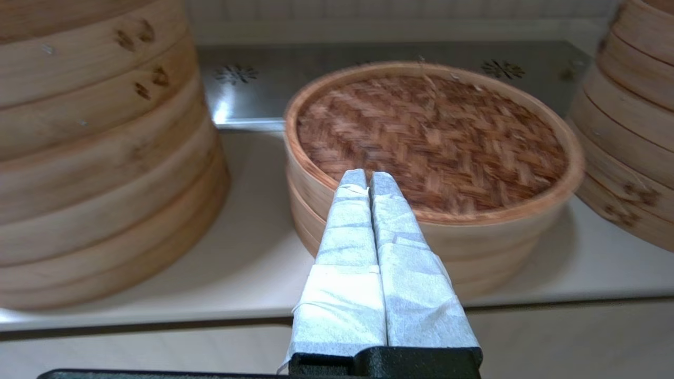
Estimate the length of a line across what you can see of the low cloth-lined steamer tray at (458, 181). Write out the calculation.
Real span ≈ 25.1 cm
Edge pixels: (285, 119), (557, 217)
Apparent span = √((557 − 285)² + (217 − 119)²) = 289 px
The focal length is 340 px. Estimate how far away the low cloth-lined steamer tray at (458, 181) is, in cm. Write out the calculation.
Depth = focal length × real span ÷ apparent span = 340 × 25.1 ÷ 289 = 29.5 cm
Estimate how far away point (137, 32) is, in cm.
23.9
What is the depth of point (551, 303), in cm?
33.5
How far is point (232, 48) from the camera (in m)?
0.67
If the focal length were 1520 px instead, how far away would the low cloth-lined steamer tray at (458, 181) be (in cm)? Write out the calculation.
Depth = focal length × real span ÷ apparent span = 1520 × 25.1 ÷ 289 = 132.0 cm
